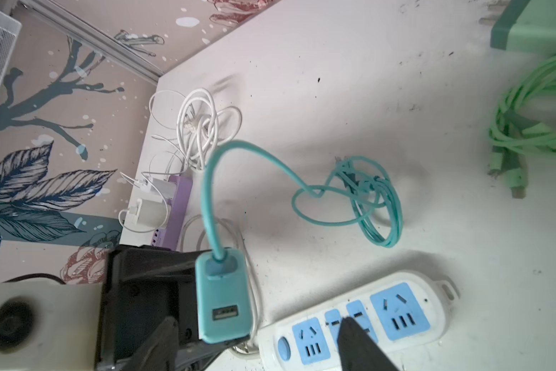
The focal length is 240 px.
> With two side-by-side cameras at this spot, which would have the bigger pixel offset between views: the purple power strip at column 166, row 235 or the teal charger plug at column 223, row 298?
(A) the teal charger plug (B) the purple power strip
A
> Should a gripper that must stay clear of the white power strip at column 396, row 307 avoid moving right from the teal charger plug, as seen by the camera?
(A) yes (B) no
A
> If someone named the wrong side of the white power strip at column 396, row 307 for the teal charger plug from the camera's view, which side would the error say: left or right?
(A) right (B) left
A
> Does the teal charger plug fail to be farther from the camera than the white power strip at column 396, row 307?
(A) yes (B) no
A
